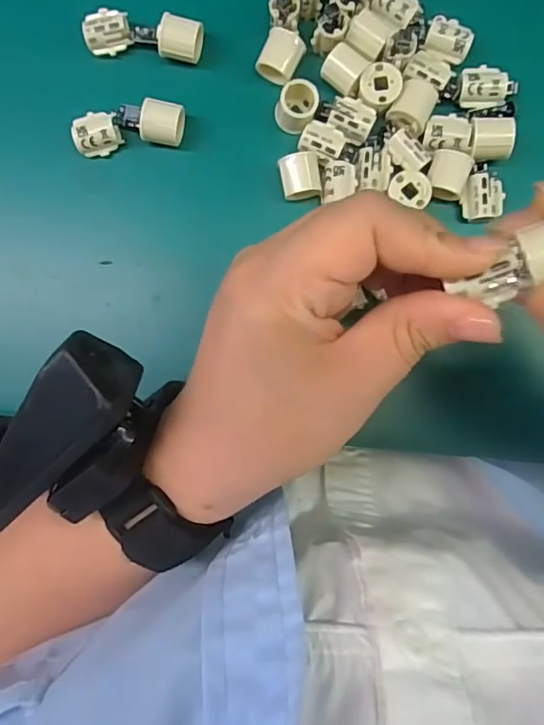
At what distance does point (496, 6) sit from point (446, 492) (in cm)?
27.9

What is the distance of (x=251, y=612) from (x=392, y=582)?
1.84 inches

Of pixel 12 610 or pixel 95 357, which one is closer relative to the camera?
pixel 95 357

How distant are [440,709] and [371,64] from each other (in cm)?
25.9

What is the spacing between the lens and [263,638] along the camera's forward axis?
15.2 cm

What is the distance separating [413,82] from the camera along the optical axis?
0.26 meters

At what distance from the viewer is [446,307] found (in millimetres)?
161

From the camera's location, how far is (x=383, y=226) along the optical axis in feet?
0.48

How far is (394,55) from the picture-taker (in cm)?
25.4

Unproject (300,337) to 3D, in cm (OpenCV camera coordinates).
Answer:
(0.8, -0.7, 15.6)

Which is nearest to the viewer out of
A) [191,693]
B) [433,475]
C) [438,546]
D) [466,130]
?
[191,693]

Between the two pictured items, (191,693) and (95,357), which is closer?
(191,693)

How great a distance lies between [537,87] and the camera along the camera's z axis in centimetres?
30.7

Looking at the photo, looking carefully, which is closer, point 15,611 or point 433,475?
point 15,611

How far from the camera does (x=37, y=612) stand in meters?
0.21

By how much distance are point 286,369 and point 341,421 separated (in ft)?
0.09

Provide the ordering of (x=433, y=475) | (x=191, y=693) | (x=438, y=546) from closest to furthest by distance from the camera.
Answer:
(x=191, y=693)
(x=438, y=546)
(x=433, y=475)

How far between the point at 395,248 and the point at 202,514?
0.356 ft

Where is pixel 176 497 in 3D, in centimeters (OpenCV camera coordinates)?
(-3.3, 4.6, 18.5)

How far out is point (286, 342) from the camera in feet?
0.51

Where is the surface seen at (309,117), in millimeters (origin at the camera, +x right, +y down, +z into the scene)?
(19, -121, 261)

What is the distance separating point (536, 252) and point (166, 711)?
0.519 ft

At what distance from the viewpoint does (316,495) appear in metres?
0.27
